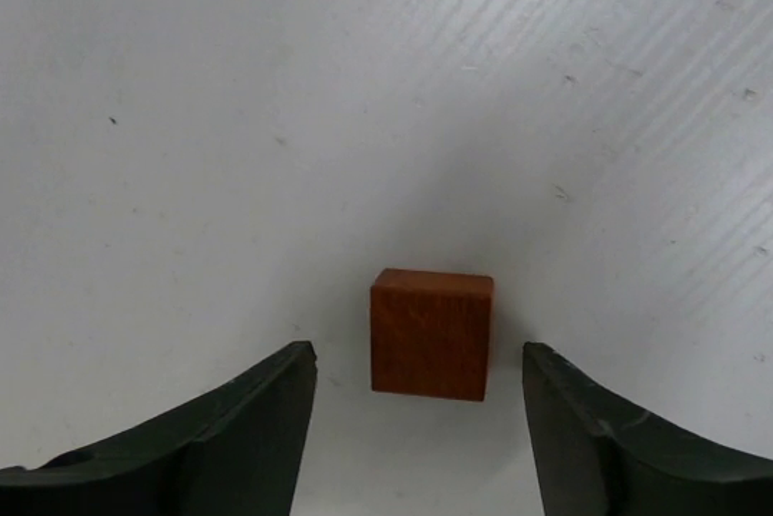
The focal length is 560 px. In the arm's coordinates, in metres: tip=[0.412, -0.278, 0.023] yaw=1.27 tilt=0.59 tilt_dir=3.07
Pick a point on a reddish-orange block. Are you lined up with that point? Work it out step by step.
Reddish-orange block: pixel (430, 317)
Spot straight below the gripper: (414, 354)
Gap right in the image ≈ 0.006 m
Gap up in the image ≈ 0.014 m
Image right, in the arm's axes = (cos(yaw), sin(yaw)) = (cos(1.27), sin(1.27)) = (0.296, 0.955)
Image up, in the arm's axes = (-sin(yaw), cos(yaw)) = (-0.955, 0.296)
Move = gap right · image right + gap up · image up = 0.006 · (0.296, 0.955) + 0.014 · (-0.955, 0.296) = (-0.012, 0.010) m
Target = tip + move = (0.412, -0.278) + (-0.012, 0.010) = (0.400, -0.268) m
Distance to move = √((-0.012)² + 0.010²) = 0.016 m
Lined up (within 0.02 m)? 0.016 < 0.02, so yes
